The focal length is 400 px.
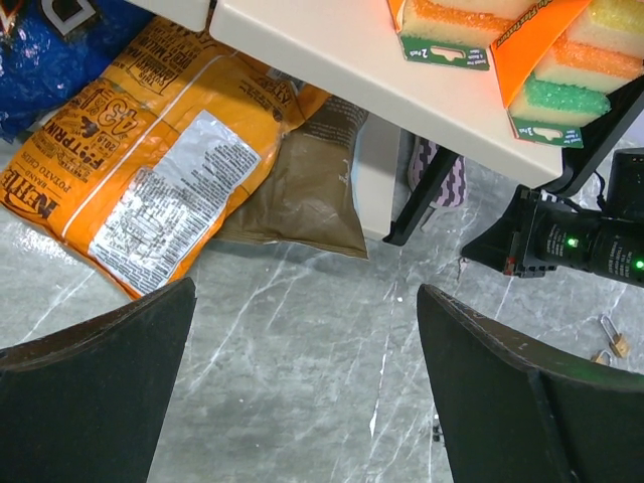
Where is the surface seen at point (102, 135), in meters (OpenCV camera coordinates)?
(-0.170, -0.084, 0.303)

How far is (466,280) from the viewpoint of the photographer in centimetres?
51.4

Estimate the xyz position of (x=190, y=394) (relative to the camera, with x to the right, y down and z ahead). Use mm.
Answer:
(-116, 134, 349)

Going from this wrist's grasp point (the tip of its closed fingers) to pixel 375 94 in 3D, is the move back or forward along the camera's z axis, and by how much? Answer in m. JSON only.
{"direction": "forward", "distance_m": 0.059}

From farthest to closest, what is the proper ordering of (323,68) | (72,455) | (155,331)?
(323,68) → (155,331) → (72,455)

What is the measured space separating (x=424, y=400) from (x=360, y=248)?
0.688 ft

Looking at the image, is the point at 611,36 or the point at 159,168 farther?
the point at 159,168

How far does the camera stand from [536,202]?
39.8cm

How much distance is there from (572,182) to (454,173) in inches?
9.70

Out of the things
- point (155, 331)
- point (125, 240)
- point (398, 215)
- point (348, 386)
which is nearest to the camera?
point (155, 331)

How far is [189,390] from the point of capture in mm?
349

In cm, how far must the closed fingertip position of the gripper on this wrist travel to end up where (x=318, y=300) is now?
27.2

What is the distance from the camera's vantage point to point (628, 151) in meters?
0.330

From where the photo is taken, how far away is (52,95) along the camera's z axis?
12.03 inches

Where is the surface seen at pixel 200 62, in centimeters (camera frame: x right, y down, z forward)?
(-9.9, -14.9, 32.1)

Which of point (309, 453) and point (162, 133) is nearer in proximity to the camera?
point (162, 133)

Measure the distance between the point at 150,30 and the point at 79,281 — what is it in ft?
0.714

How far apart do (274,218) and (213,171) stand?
0.069 meters

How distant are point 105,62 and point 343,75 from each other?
0.237 m

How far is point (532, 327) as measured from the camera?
1.814 ft

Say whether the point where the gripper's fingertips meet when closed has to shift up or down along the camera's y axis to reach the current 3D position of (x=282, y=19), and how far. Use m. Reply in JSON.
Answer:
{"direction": "up", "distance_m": 0.123}

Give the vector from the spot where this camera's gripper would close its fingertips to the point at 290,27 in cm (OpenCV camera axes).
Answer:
(-0.9, -12.0, 3.6)

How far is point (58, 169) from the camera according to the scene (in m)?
0.296

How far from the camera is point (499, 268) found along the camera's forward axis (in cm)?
46.0

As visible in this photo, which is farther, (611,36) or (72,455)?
(611,36)

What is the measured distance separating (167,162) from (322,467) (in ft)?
1.054

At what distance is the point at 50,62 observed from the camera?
299 millimetres
